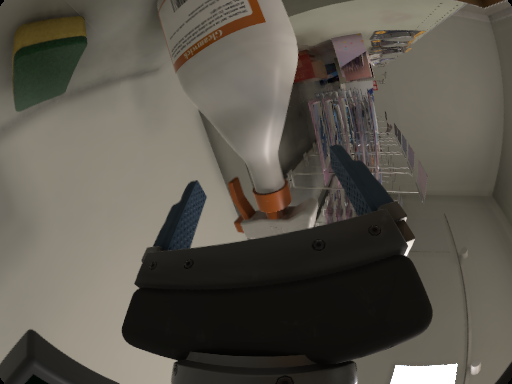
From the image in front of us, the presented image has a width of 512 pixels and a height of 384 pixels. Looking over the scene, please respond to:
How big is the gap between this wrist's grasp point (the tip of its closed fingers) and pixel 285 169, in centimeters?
41.0

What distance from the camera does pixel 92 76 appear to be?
0.162 m

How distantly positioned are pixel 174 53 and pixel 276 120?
0.327 feet

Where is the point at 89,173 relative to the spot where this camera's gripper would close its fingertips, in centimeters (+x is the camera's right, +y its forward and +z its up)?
(-25.8, 5.6, 1.2)

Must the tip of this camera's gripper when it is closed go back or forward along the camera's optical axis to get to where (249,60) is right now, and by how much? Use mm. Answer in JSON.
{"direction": "back", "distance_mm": 58}

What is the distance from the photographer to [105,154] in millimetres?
231

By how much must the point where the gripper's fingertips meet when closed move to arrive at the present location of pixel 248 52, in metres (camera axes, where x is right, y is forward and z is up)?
(-0.010, -0.062, 0.067)

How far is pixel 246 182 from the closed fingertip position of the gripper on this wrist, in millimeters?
269

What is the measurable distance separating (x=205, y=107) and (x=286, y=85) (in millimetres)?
64

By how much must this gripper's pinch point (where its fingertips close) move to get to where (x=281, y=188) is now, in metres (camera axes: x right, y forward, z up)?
(0.016, 0.007, -0.013)

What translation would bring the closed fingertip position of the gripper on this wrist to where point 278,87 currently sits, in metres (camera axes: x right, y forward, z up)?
(0.009, -0.045, 0.051)

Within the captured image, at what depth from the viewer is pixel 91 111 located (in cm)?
20.0

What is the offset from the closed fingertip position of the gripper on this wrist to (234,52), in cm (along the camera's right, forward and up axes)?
(-1.9, -6.0, 6.9)

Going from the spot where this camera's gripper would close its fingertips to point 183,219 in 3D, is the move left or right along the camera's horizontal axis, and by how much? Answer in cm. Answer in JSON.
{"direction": "left", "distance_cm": 5.6}

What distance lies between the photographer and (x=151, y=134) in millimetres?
298

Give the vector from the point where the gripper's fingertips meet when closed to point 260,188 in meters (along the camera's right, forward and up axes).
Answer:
(-0.002, 0.007, -0.013)

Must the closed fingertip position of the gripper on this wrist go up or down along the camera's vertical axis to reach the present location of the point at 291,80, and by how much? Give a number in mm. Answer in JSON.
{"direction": "up", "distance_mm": 60}

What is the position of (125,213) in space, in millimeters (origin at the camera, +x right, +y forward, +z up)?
(-216, 263, -36)

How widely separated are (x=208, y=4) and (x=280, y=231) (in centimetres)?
19.5

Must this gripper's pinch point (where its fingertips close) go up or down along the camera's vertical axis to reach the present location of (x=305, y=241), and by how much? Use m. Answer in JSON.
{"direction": "down", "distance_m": 0.033}
